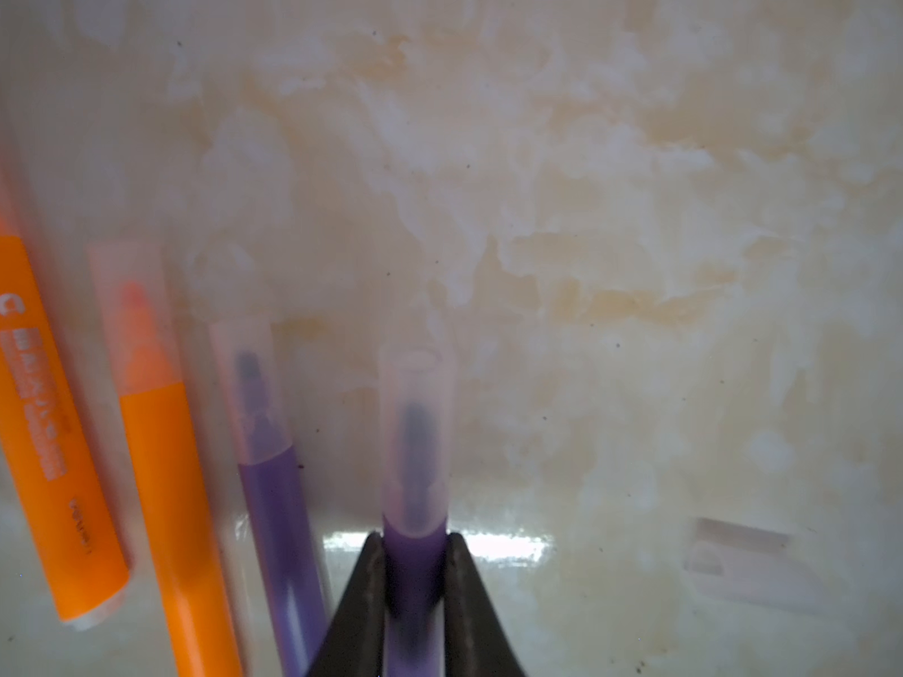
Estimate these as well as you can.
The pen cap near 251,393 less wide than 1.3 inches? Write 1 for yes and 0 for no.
1
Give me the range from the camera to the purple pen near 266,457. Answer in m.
It's roughly 0.101 meters from the lens.
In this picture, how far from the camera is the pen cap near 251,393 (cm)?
Close to 10.8 centimeters.
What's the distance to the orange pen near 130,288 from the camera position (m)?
0.103 meters or so.
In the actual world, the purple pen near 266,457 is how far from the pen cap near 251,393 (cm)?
~1.8 centimeters
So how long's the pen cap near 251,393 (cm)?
3.8 centimeters or so.
